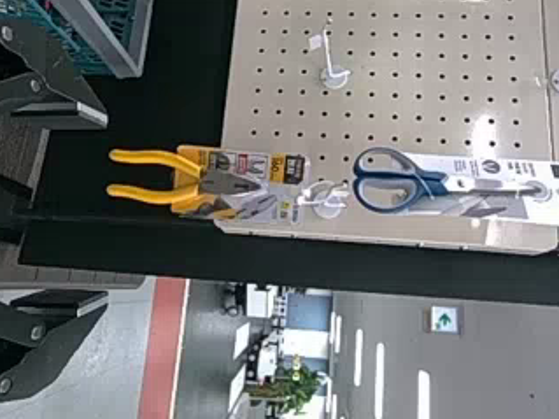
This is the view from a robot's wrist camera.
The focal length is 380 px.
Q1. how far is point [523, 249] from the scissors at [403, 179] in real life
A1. 191mm

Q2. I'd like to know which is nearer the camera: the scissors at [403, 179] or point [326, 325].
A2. the scissors at [403, 179]

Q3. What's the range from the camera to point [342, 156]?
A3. 467mm

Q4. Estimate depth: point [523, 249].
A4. 442mm

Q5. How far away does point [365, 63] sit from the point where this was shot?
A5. 490mm

